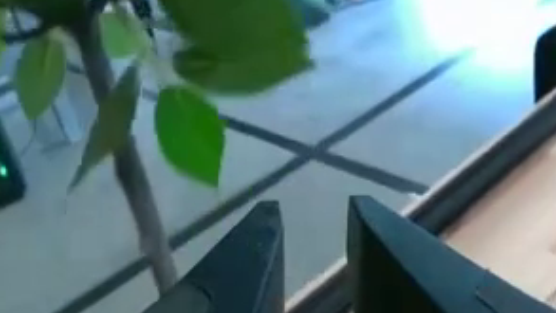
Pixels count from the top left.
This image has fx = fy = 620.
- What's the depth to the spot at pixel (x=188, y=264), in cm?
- approx. 194.0 cm
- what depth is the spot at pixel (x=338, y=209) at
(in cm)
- approx. 198.6 cm
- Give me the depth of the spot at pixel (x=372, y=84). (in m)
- approx. 2.733 m
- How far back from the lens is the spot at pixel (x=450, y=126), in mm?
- approx. 2270 mm
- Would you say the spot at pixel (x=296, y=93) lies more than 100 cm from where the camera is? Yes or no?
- yes
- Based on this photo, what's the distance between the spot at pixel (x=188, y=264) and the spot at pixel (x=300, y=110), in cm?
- approx. 98.7 cm
